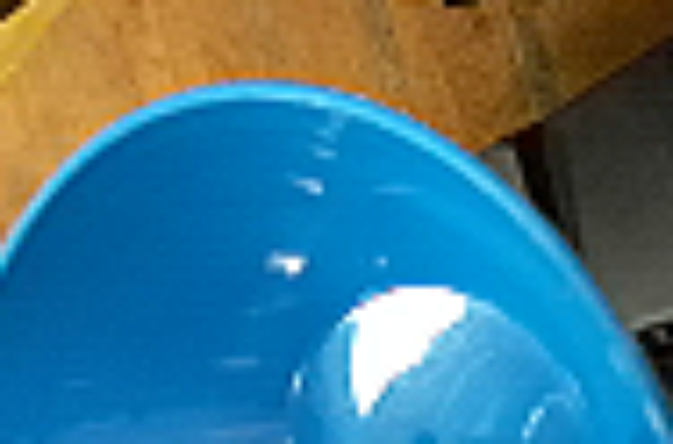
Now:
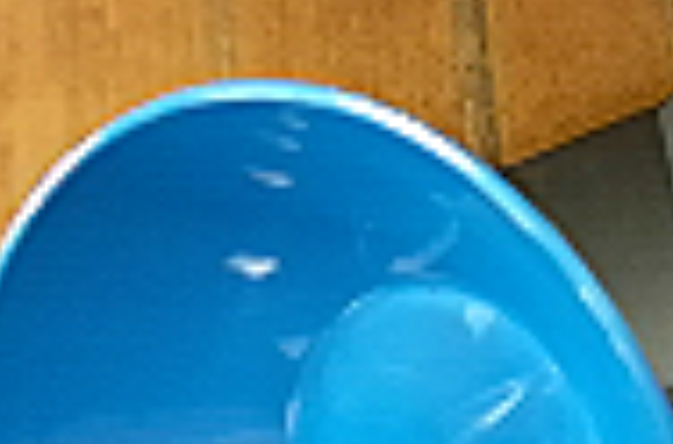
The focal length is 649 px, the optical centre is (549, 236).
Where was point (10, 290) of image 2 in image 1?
on the gripper
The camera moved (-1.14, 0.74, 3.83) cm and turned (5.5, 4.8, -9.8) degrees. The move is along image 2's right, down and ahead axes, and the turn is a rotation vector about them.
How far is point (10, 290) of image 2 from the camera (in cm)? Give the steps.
Same point in image 1: it moves with the camera, so can't triangulate
Depth ≈ 15.4 cm
